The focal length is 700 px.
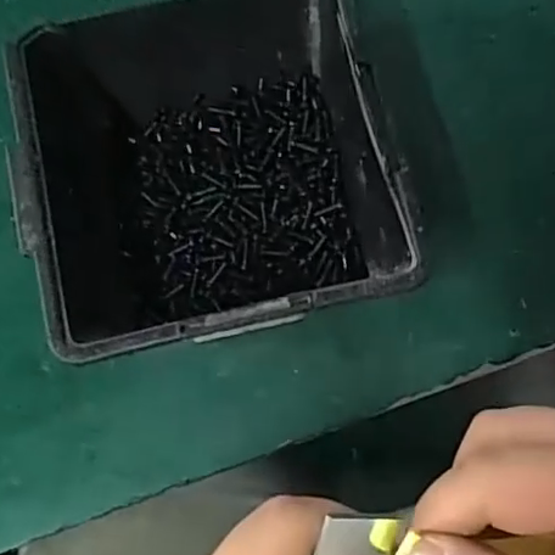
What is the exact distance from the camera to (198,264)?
0.891 ft

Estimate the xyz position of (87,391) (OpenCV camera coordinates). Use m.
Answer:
(-0.073, 0.044, 0.272)

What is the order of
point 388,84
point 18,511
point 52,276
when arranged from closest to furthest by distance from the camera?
point 52,276 → point 18,511 → point 388,84

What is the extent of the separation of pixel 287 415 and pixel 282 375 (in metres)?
0.01

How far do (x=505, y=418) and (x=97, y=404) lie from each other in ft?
0.50

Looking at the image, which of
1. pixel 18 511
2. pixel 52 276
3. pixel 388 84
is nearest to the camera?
pixel 52 276

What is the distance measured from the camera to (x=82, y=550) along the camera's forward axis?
42.2 centimetres

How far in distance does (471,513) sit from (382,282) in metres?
0.07

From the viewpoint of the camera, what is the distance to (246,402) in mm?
264

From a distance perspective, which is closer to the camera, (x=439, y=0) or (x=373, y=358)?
(x=373, y=358)

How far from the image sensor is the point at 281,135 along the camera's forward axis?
0.28 metres

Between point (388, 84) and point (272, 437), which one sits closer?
point (272, 437)

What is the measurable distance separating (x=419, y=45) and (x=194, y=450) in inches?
7.53

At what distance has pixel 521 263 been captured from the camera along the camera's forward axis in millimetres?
273

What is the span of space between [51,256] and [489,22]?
20.7cm

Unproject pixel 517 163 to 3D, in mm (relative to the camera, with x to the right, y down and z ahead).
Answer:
(97, -46, 280)

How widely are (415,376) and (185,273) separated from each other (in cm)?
9.7

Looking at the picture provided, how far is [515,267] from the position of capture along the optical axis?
0.894ft

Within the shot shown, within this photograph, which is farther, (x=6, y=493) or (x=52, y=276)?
(x=6, y=493)

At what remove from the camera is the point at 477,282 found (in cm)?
27.2

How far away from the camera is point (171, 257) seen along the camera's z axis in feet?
0.89

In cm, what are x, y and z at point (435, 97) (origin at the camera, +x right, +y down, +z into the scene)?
(6.5, -7.4, 29.2)

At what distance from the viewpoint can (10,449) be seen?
268 mm
